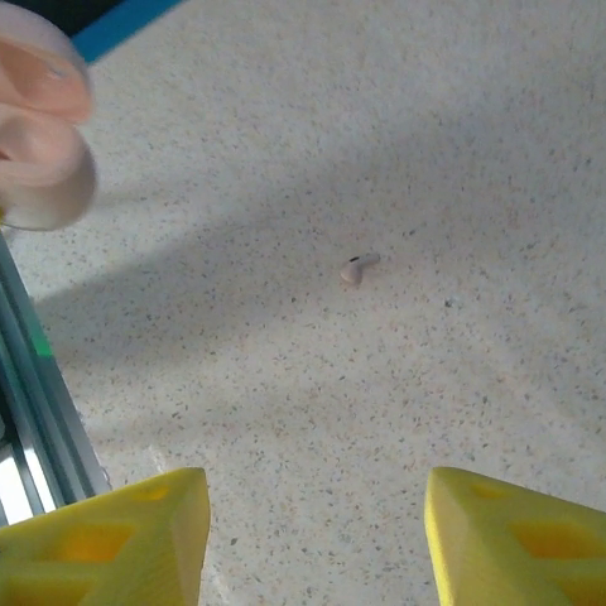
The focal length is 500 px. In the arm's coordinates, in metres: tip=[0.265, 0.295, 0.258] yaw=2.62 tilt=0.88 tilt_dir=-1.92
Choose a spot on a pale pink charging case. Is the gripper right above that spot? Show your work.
Pale pink charging case: at (1, 104)
Going straight down, the gripper lands at: (392, 511)
Offset right in the picture ≈ -0.070 m
Offset up in the picture ≈ 0.086 m
Picture right, in the arm's axes = (cos(yaw), sin(yaw)) = (cos(2.62), sin(2.62)) = (-0.867, 0.498)
Picture up, in the arm's axes = (-sin(yaw), cos(yaw)) = (-0.498, -0.867)
Move = offset right × picture right + offset up × picture up = -0.070 × (-0.867, 0.498) + 0.086 × (-0.498, -0.867) = (0.018, -0.109) m
New position = tip + move = (0.265, 0.295) + (0.018, -0.109) = (0.283, 0.186) m
Distance to move = √(0.018² + (-0.109)²) = 0.110 m
Lined up (within 0.02 m)? 0.110 ≥ 0.02, so no
